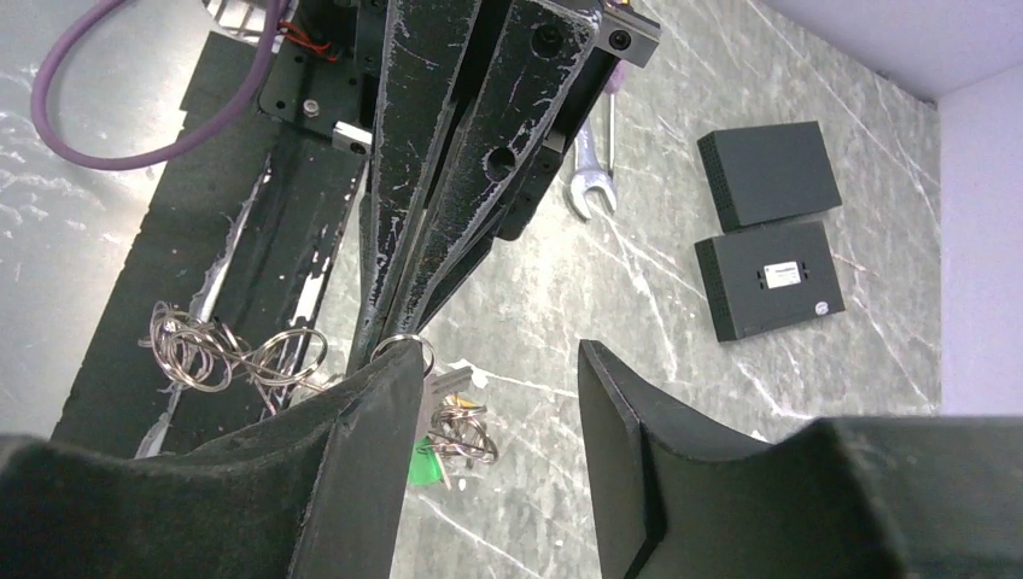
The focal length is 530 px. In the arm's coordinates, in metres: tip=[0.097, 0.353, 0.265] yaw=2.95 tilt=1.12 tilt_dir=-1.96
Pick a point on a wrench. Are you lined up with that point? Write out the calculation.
Wrench: at (591, 180)
Going straight down, the gripper lands at: (384, 379)
Error right in the picture ~ 0.173 m
Error up in the picture ~ 0.180 m
Picture right, in the arm's axes = (cos(yaw), sin(yaw)) = (cos(2.95), sin(2.95)) = (-0.982, 0.190)
Picture up, in the arm's axes = (-sin(yaw), cos(yaw)) = (-0.190, -0.982)
Move = error right * picture right + error up * picture up = 0.173 * (-0.982, 0.190) + 0.180 * (-0.190, -0.982) = (-0.204, -0.144) m
Target = tip + move = (0.097, 0.353) + (-0.204, -0.144) = (-0.107, 0.209) m
Distance to move = sqrt((-0.204)**2 + (-0.144)**2) = 0.250 m
Lined up (within 0.02 m)? 0.250 >= 0.02, so no
